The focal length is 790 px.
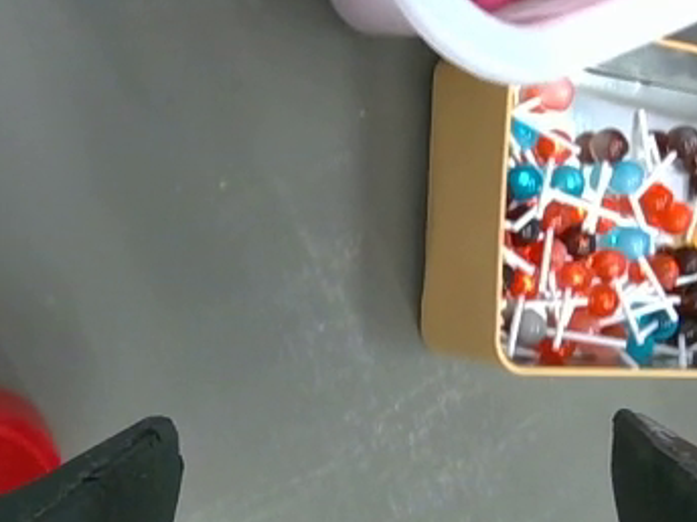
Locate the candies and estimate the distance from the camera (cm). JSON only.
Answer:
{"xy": [641, 241], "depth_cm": 31.2}

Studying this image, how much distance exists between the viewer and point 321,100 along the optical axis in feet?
0.92

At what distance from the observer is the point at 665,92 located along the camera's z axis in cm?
32.8

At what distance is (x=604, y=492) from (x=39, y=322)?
0.763ft

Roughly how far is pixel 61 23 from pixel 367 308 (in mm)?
134

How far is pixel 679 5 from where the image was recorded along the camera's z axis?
212 mm

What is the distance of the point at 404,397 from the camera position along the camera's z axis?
289 mm

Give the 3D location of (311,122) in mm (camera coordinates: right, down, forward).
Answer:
(-13, -47, 280)

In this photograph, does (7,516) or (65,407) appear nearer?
(7,516)

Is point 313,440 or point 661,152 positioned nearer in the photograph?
point 313,440

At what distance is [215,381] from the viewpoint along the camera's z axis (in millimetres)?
263

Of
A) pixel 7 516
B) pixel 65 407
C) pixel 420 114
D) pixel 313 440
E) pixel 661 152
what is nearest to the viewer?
pixel 7 516

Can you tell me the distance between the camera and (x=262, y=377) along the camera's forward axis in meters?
0.27

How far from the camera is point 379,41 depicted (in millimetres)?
291

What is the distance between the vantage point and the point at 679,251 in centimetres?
32.3

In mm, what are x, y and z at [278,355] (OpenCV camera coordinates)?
(-24, 33, 271)

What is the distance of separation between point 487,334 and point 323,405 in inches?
2.51

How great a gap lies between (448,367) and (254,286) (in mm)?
81
